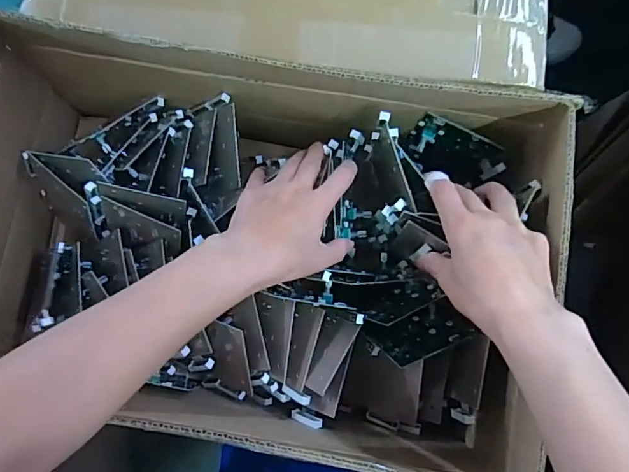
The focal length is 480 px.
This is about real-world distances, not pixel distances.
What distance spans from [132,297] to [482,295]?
228 millimetres

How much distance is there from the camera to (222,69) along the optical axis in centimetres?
43.8

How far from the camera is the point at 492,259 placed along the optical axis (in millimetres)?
329

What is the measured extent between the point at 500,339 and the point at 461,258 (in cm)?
6.1

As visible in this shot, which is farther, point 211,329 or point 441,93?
point 211,329

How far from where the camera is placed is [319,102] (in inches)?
19.90

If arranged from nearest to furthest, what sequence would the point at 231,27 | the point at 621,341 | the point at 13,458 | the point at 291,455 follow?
the point at 13,458 < the point at 291,455 < the point at 231,27 < the point at 621,341

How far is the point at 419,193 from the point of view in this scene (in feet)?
1.33

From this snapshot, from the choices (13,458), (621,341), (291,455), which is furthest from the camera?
(621,341)

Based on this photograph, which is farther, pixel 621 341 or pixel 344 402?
pixel 621 341

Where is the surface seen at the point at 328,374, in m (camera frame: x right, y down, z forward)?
(0.012, 0.126, 0.441)

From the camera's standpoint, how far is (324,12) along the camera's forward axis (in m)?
0.47

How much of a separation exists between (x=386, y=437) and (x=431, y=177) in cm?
24.6

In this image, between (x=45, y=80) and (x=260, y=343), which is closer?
(x=260, y=343)

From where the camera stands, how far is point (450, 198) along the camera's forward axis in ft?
1.20

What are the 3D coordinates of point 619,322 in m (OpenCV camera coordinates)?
(0.475, 0.135, 0.779)

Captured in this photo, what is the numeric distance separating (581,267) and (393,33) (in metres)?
0.59

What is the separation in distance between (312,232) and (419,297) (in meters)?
0.14

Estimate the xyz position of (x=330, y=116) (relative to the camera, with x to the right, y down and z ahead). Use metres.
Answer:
(0.017, -0.127, 0.513)

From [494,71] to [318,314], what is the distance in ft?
0.92

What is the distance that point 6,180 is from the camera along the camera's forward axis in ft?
1.54

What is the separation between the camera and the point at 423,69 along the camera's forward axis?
0.46m

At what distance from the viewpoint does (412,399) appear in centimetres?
46.6
